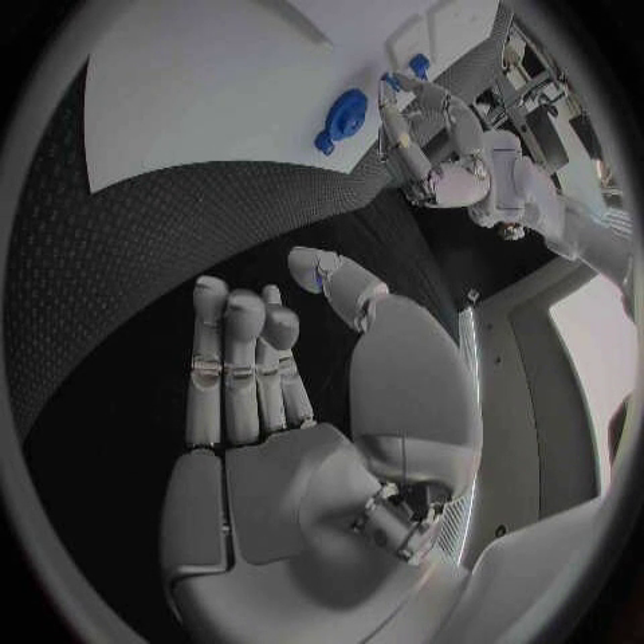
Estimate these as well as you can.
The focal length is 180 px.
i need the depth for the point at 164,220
It's about 12.1 centimeters away.
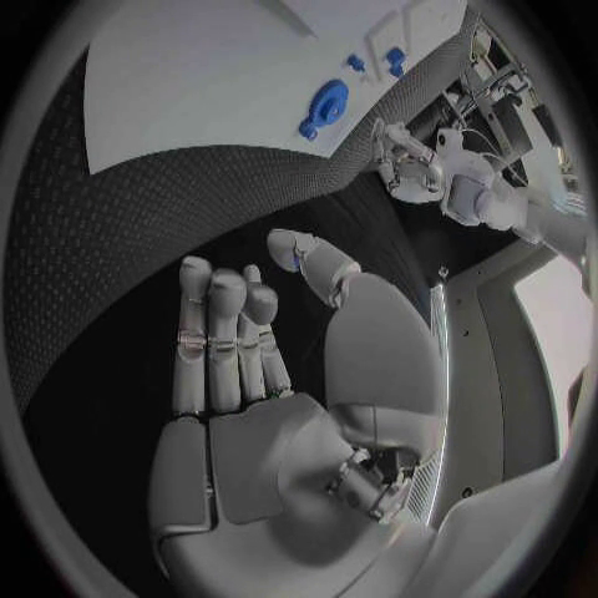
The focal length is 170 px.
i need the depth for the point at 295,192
It's about 34.1 centimeters away.
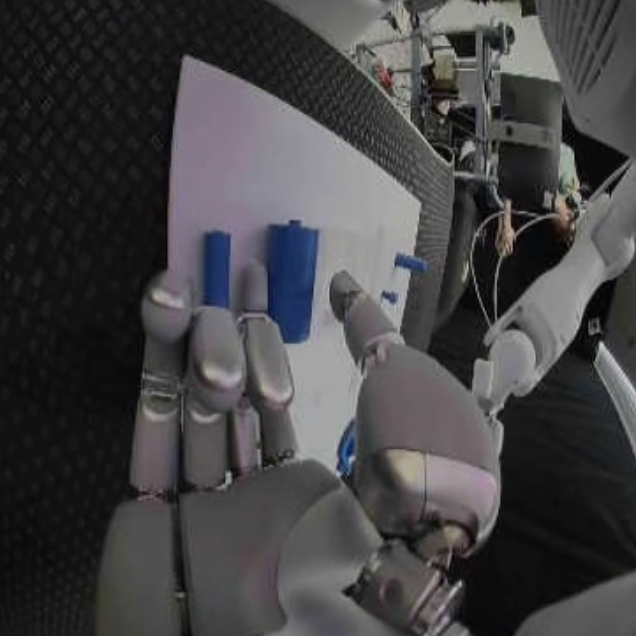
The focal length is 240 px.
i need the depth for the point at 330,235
It's about 19.5 centimeters away.
